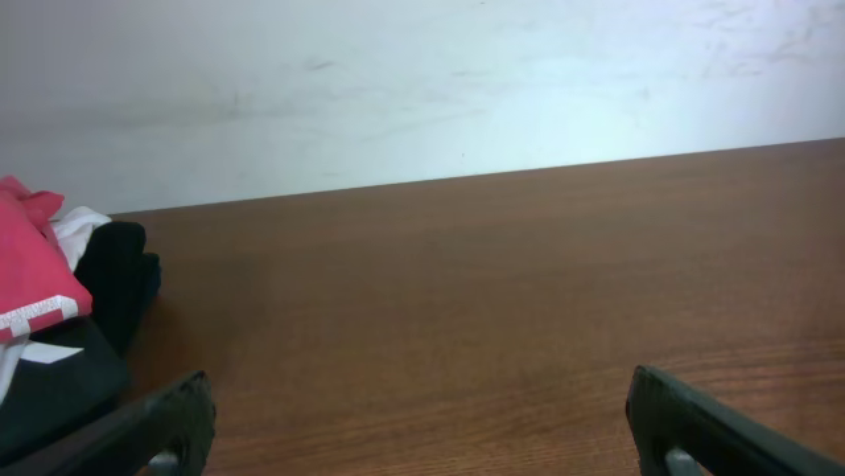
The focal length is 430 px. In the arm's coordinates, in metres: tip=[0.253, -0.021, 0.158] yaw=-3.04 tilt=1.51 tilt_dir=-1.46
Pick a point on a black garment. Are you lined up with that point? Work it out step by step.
Black garment: at (119, 271)
Spot straight below the gripper: below the picture
Gap right in the picture: about -0.248 m
Gap up in the picture: about 0.212 m
Picture right, in the arm's axes = (cos(yaw), sin(yaw)) = (cos(-3.04), sin(-3.04)) = (-0.995, -0.101)
Picture up, in the arm's axes = (-sin(yaw), cos(yaw)) = (0.101, -0.995)
Move = gap right * picture right + gap up * picture up = -0.248 * (-0.995, -0.101) + 0.212 * (0.101, -0.995) = (0.268, -0.186) m
New position = tip + move = (0.253, -0.021) + (0.268, -0.186) = (0.521, -0.207) m
Length of the move = sqrt(0.268^2 + (-0.186)^2) = 0.326 m
Lined up (within 0.02 m)? 0.326 >= 0.02, so no
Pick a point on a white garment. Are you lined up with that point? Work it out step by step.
White garment: at (74, 226)
Spot straight below the gripper: below the picture
Gap right in the picture: about -0.289 m
Gap up in the picture: about 0.236 m
Picture right, in the arm's axes = (cos(yaw), sin(yaw)) = (cos(-3.04), sin(-3.04)) = (-0.995, -0.101)
Picture up, in the arm's axes = (-sin(yaw), cos(yaw)) = (0.101, -0.995)
Move = gap right * picture right + gap up * picture up = -0.289 * (-0.995, -0.101) + 0.236 * (0.101, -0.995) = (0.311, -0.206) m
New position = tip + move = (0.253, -0.021) + (0.311, -0.206) = (0.564, -0.227) m
Length of the move = sqrt(0.311^2 + (-0.206)^2) = 0.373 m
Lined up (within 0.02 m)? 0.373 >= 0.02, so no
